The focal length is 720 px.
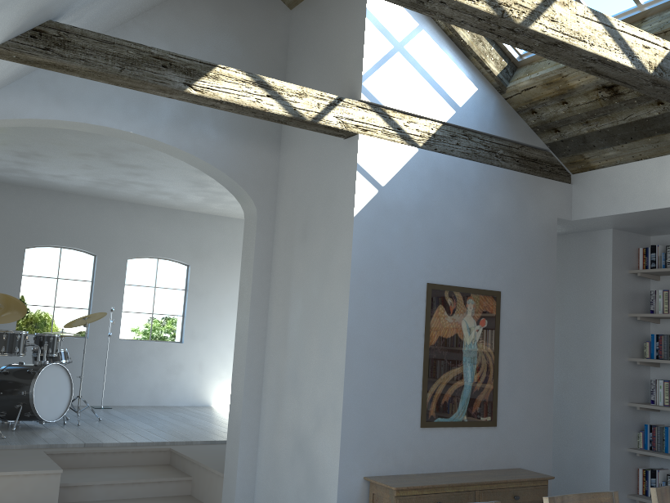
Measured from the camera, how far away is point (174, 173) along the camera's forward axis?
858 centimetres

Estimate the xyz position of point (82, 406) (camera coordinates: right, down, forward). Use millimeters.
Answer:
(-3466, 2128, 10061)

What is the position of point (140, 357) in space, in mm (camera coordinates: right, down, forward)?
(-2839, 1536, 10663)

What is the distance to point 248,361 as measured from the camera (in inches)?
235

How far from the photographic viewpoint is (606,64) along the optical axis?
365cm

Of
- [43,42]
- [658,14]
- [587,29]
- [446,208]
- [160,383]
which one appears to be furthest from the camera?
[160,383]

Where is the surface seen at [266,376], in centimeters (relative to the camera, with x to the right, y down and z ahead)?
(-56, 102, 597)

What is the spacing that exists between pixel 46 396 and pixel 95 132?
3453 millimetres

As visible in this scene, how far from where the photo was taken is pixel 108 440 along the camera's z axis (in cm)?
725

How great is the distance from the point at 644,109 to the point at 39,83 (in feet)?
14.4

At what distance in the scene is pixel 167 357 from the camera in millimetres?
10864

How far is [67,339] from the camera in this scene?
33.4 ft

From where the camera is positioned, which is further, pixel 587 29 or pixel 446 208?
pixel 446 208

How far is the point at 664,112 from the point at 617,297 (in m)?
1.94

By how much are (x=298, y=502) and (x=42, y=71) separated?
364cm

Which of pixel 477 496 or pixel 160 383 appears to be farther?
pixel 160 383

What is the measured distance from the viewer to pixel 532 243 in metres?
5.96

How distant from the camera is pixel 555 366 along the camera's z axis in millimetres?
6887

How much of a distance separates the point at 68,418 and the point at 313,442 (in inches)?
180

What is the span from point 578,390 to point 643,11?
135 inches

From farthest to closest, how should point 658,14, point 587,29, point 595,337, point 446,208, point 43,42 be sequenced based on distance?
point 595,337, point 446,208, point 658,14, point 43,42, point 587,29

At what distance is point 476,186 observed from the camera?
5688 mm
